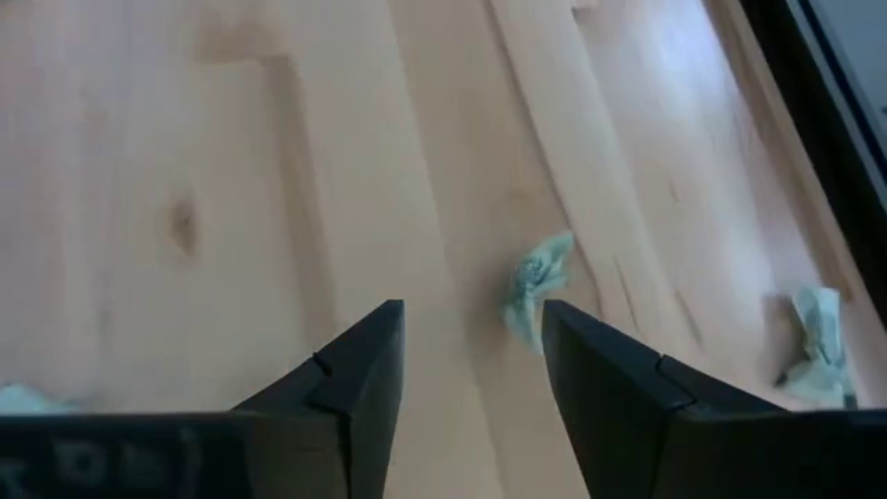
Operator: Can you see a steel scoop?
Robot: no
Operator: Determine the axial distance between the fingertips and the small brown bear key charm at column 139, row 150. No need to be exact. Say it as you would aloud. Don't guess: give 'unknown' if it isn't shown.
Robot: unknown
